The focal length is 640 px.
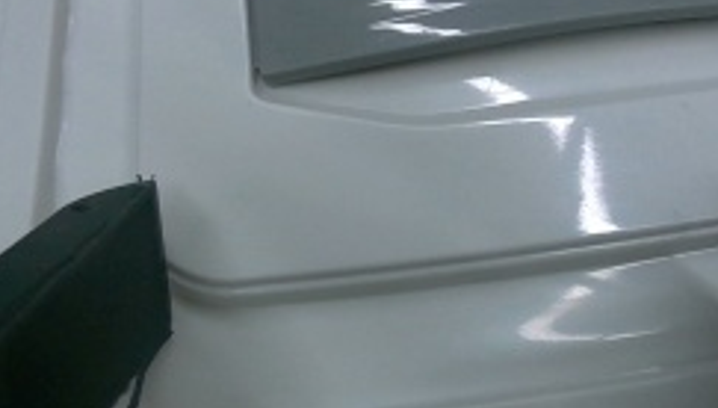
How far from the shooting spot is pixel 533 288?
108 mm

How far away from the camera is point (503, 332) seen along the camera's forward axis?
0.104m

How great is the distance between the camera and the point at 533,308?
0.106 m

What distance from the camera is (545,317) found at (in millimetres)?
104
